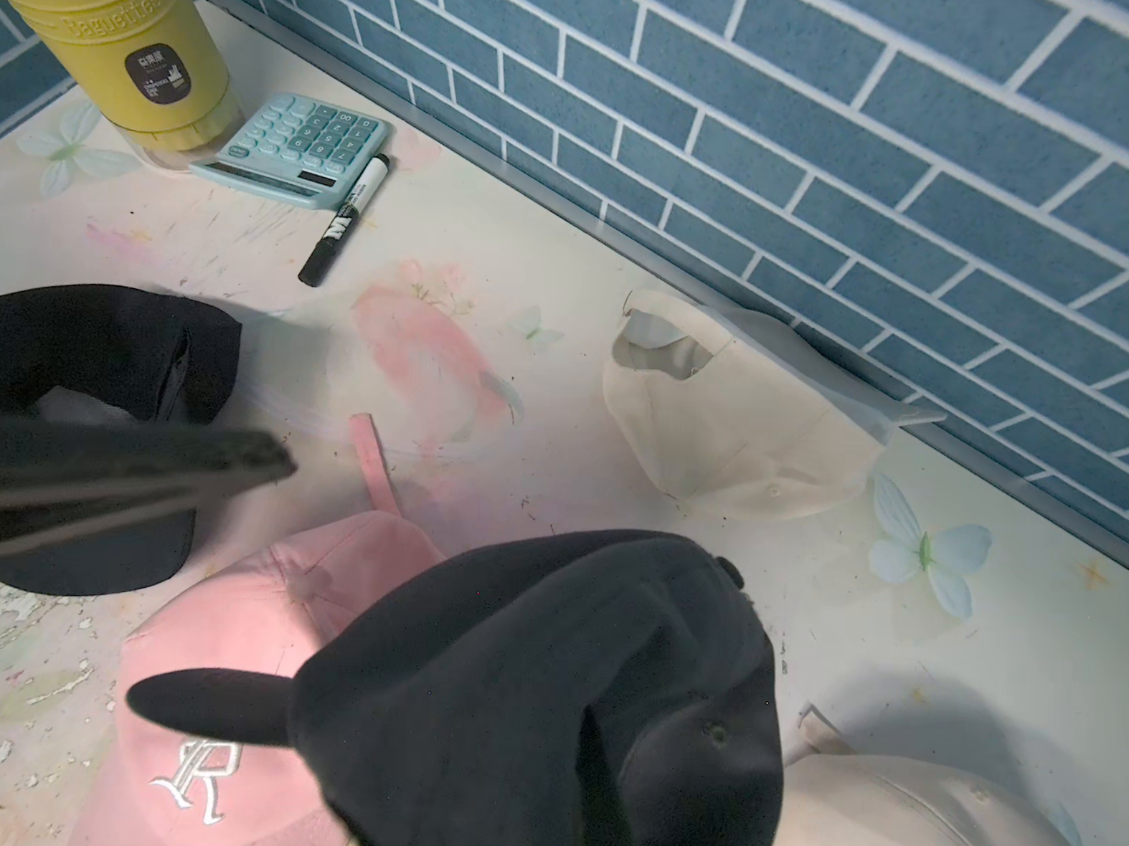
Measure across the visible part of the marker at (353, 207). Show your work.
True size ≈ 14.7 cm
Edges: (306, 283), (386, 155)
Size in pixels = √((386 - 306)² + (283 - 155)²) = 151 px
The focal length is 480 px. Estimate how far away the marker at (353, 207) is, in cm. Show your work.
Depth = focal length · true size / size in pixels = 480 · 14.7 / 151 = 46.7 cm
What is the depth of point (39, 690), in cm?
32.7
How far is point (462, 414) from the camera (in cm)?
41.4
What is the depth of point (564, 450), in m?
0.411
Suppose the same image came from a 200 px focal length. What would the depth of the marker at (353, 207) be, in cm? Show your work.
Depth = focal length · true size / size in pixels = 200 · 14.7 / 151 = 19.5 cm
